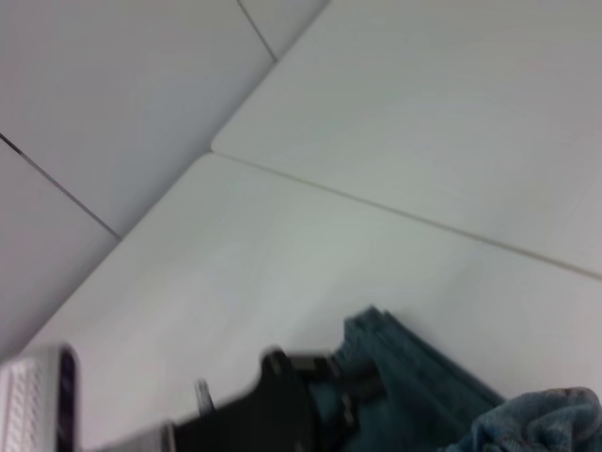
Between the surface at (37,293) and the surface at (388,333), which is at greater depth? I think the surface at (37,293).
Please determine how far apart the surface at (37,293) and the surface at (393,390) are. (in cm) Straight line: 56.6 centimetres.
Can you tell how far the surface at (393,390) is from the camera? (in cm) Its depth is about 48.0 centimetres.
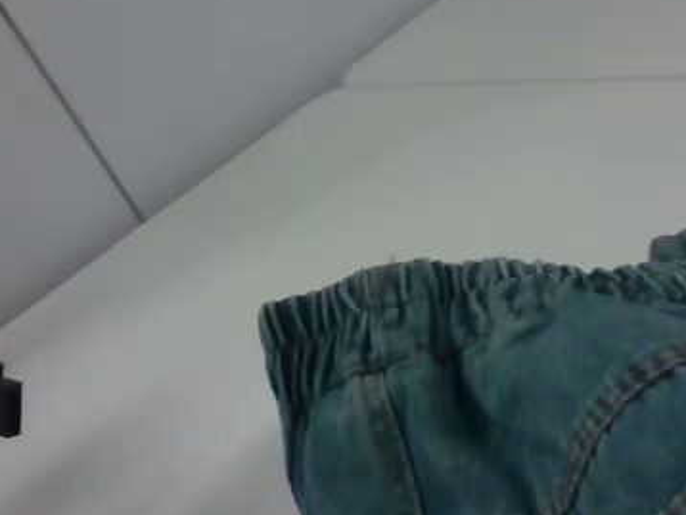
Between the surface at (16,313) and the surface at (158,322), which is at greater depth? I think the surface at (16,313).
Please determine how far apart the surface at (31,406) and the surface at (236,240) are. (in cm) Straight line: 16.9 centimetres.
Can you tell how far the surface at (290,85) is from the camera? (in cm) Its depth is about 95.9 centimetres.
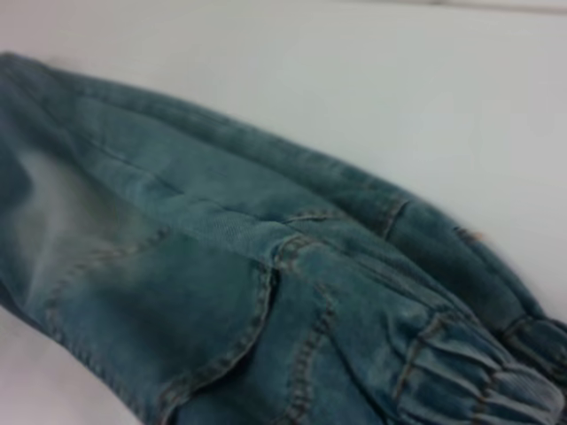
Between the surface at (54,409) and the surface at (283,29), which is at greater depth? I think the surface at (283,29).
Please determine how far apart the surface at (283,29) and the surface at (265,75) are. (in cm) Straight line: 4.0 centimetres.
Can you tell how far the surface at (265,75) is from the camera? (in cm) Its depth is about 37.5 centimetres.
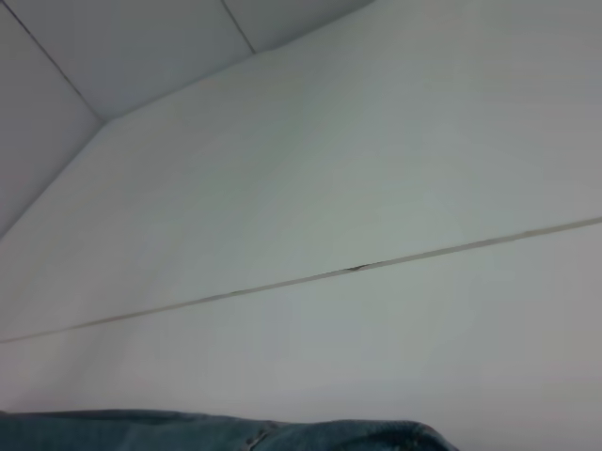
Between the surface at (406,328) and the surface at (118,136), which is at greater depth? I think the surface at (118,136).
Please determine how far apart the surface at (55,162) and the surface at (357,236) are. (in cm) Straight line: 79.1 centimetres.
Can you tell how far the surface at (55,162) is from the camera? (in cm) Its depth is about 103.4 centimetres.
